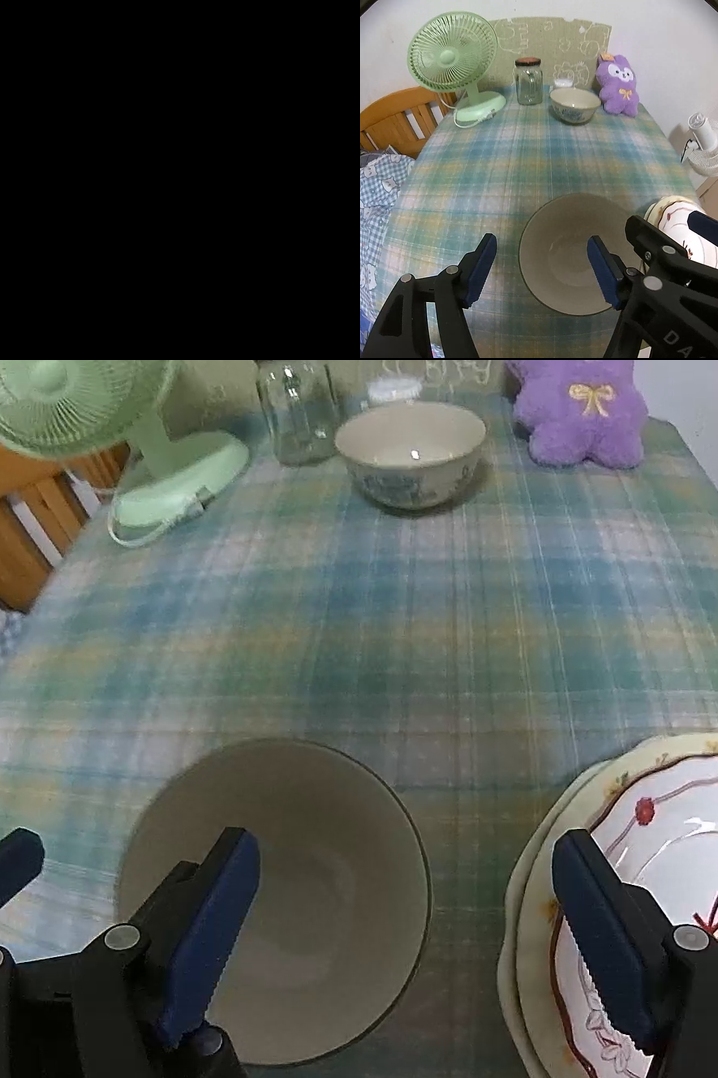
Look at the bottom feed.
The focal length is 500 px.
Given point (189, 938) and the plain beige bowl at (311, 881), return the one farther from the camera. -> The plain beige bowl at (311, 881)
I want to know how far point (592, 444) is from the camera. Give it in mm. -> Approximately 385 mm
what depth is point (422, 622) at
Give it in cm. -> Approximately 33.8 cm
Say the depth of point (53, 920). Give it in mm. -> Approximately 271 mm
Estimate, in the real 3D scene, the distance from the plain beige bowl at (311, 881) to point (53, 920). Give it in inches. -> Approximately 8.3 in
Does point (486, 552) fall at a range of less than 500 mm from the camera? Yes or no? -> Yes
